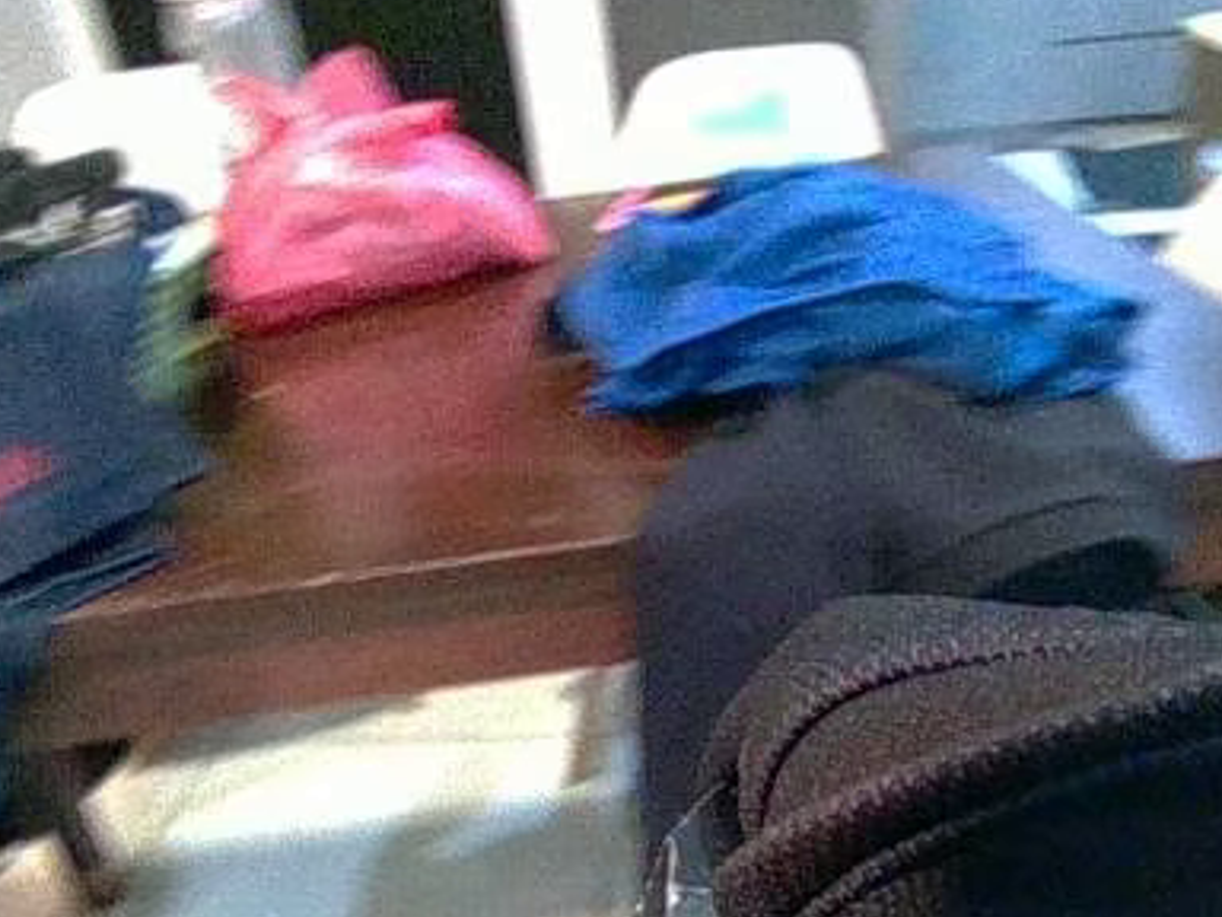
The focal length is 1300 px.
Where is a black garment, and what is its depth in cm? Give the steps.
Pixel: (867, 482)
Opposite edges: (640, 656), (1127, 420)
Size in pixels = √((1127 - 640)² + (656 - 420)²) = 541 px
Physical size ≈ 22.4 cm
Depth = focal length · physical size / size in pixels = 1300 · 22.4 / 541 = 53.8 cm
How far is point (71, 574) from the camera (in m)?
0.549
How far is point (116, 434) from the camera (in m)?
0.574
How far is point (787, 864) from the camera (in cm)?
7.8
